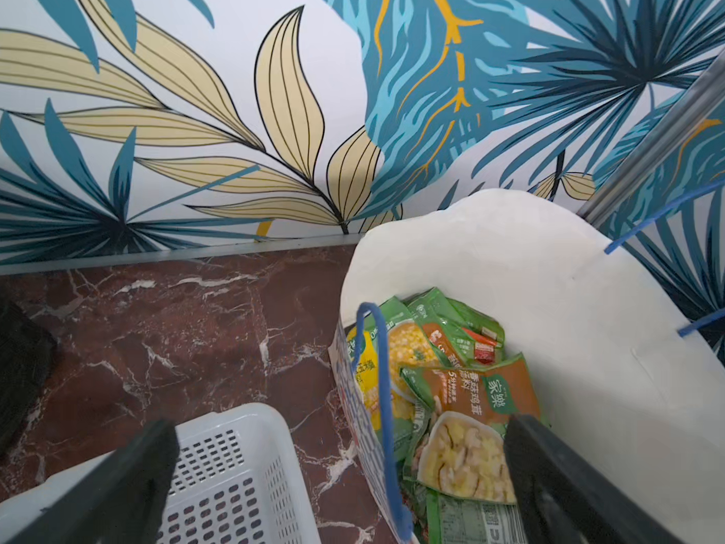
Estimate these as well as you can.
Which side of the photo is the white basket at (239, 497) on, right or left?
Answer: left
If the gripper pushed the green packet at (445, 326) sideways away from itself, which way would the green packet at (445, 326) slide, left or right, from the camera's view?
Answer: right
